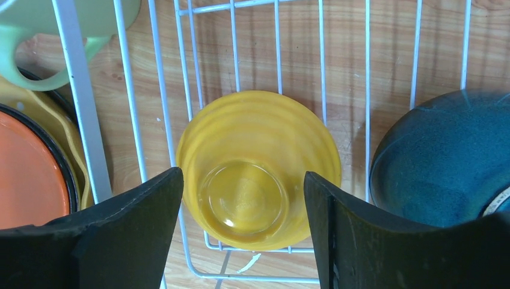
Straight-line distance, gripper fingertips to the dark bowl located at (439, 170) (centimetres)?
11
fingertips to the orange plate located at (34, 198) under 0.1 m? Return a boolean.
False
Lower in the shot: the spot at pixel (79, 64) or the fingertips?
The fingertips
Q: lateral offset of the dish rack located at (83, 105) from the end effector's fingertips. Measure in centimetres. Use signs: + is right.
-7
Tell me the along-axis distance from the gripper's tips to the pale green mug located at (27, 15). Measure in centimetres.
6
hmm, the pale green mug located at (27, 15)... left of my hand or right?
left
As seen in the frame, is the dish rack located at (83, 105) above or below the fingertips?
Above
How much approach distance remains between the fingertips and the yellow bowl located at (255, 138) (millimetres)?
17
